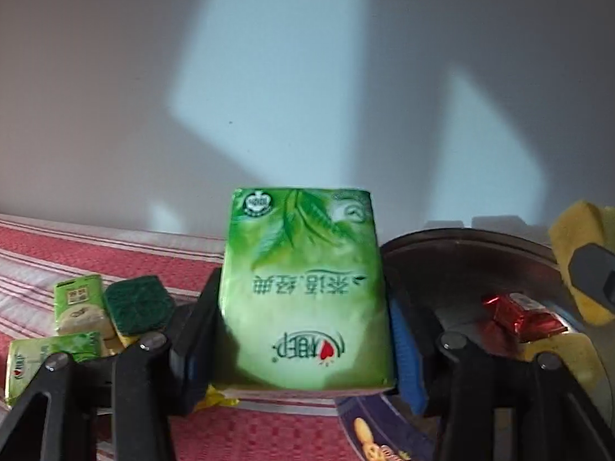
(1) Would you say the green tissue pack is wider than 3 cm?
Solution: yes
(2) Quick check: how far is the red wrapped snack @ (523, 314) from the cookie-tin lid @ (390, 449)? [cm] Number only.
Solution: 17
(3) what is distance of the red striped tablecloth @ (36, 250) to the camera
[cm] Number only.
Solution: 32
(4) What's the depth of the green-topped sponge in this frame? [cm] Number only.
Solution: 23
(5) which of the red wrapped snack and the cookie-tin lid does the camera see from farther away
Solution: red wrapped snack
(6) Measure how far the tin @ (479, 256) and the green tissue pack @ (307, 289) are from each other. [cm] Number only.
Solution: 29
